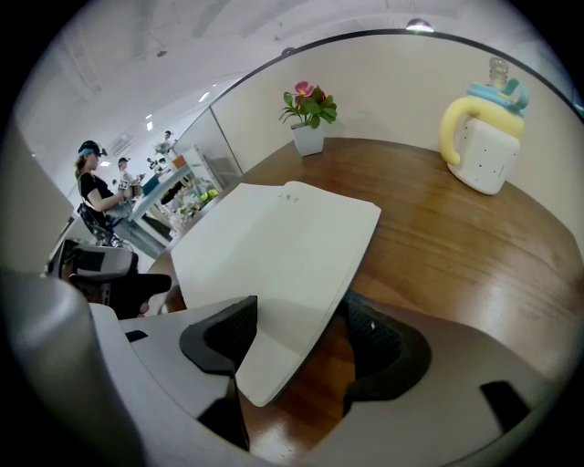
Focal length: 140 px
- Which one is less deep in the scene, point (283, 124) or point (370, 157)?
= point (370, 157)
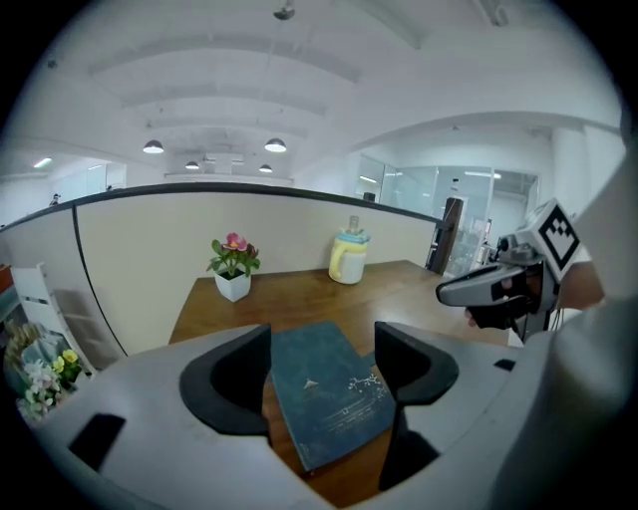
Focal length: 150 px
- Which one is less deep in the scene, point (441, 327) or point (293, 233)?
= point (441, 327)
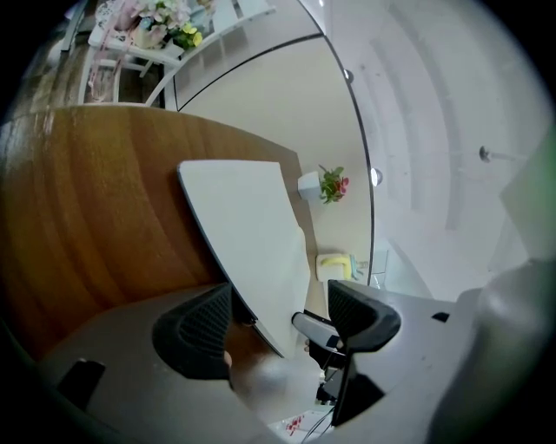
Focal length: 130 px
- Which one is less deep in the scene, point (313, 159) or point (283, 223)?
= point (283, 223)
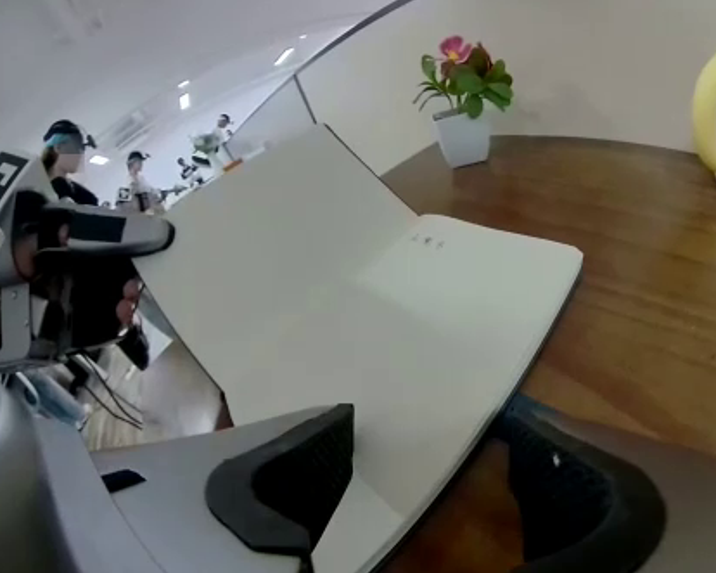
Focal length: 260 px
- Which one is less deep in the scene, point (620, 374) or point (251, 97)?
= point (620, 374)
